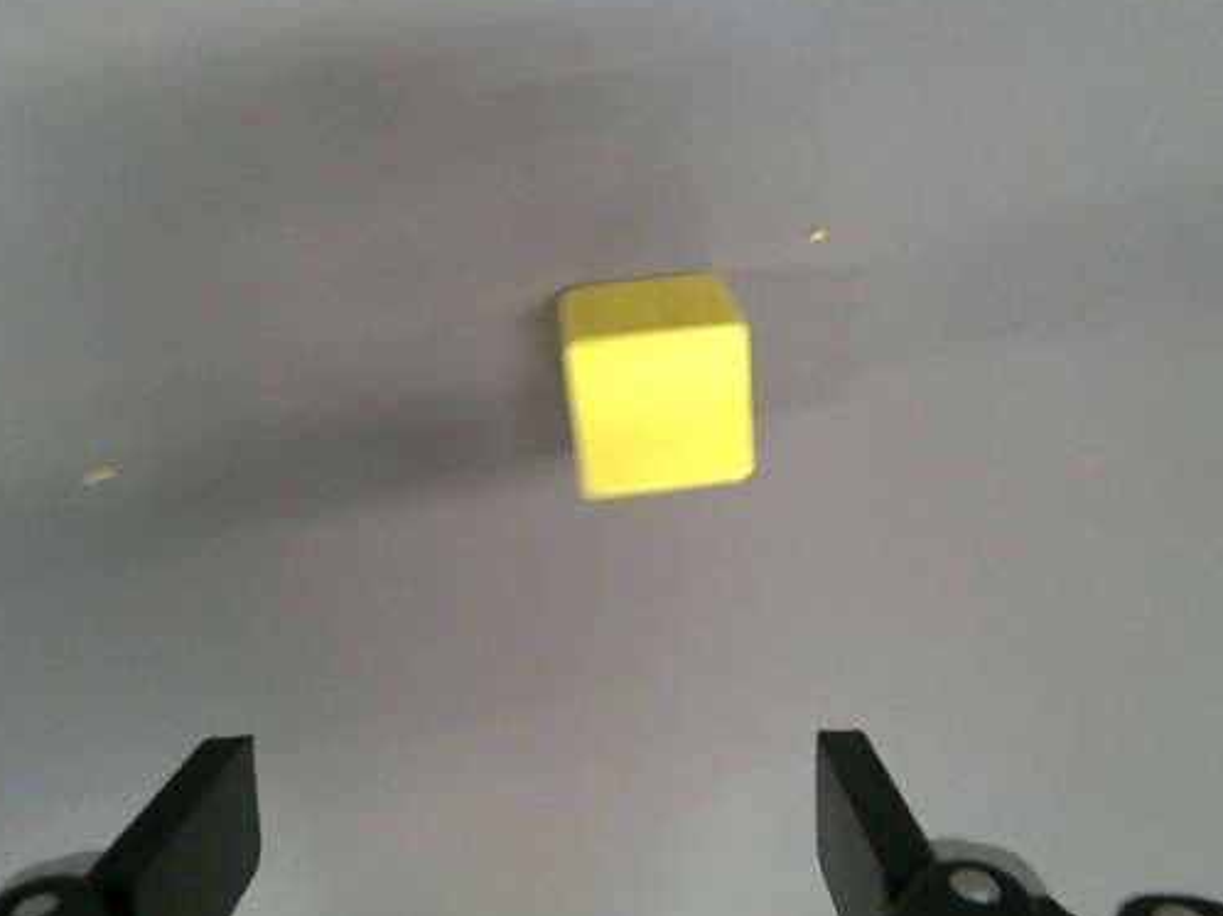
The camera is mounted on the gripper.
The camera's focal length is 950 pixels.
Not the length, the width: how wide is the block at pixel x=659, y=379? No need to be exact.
5 cm
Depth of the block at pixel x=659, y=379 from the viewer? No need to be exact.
26 cm
